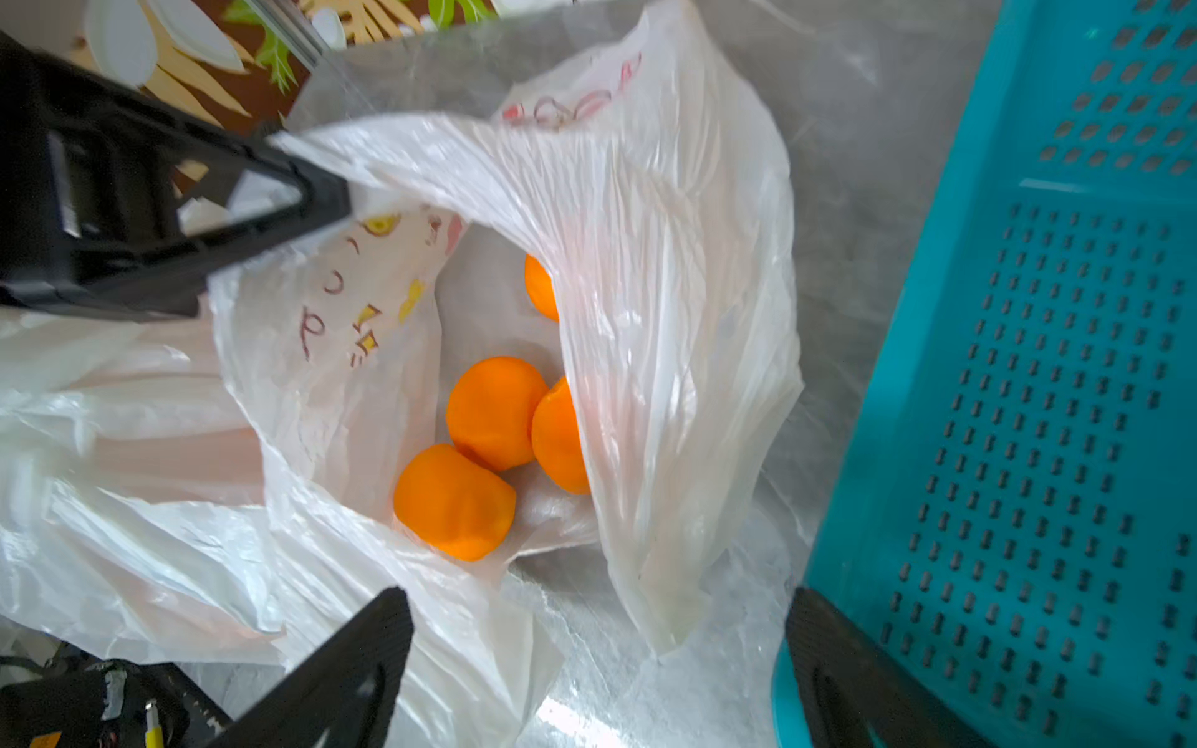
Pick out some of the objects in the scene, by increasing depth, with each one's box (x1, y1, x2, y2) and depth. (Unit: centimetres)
1. orange fruit: [393, 444, 516, 562]; 25.0 cm
2. orange fruit: [531, 378, 590, 494]; 25.1 cm
3. orange fruit: [446, 357, 549, 472]; 27.3 cm

